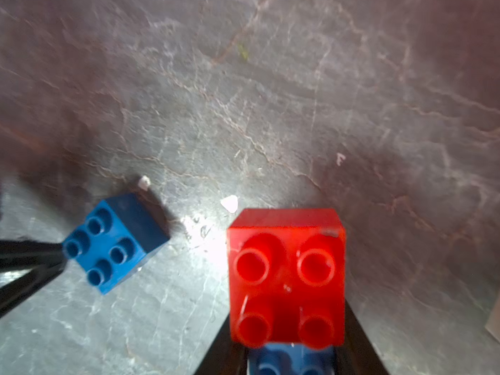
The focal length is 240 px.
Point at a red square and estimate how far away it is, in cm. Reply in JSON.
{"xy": [285, 246], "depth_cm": 6.5}
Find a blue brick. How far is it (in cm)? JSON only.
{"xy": [119, 237], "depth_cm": 11.2}
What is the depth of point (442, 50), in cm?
10.8
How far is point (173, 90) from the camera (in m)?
0.123
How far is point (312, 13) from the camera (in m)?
0.113
